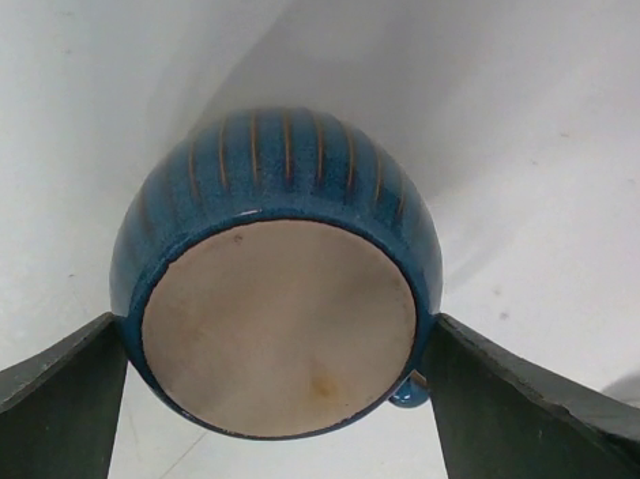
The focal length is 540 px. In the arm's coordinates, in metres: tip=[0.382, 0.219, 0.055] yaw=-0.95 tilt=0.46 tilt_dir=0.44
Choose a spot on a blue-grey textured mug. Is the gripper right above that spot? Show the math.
Blue-grey textured mug: pixel (277, 278)
Where the gripper would land: (276, 324)
Offset right in the image ~ -0.001 m
Offset up in the image ~ 0.024 m
Image right, in the arm's axes = (cos(yaw), sin(yaw)) = (cos(-0.95), sin(-0.95)) = (0.582, -0.813)
Image up, in the arm's axes = (-sin(yaw), cos(yaw)) = (0.813, 0.582)
Move = offset right * image right + offset up * image up = -0.001 * (0.582, -0.813) + 0.024 * (0.813, 0.582) = (0.019, 0.015) m
Target = tip + move = (0.382, 0.219) + (0.019, 0.015) = (0.401, 0.234) m
Length of the move = sqrt(0.019**2 + 0.015**2) = 0.024 m
Lined up (within 0.02 m)? 0.024 >= 0.02, so no
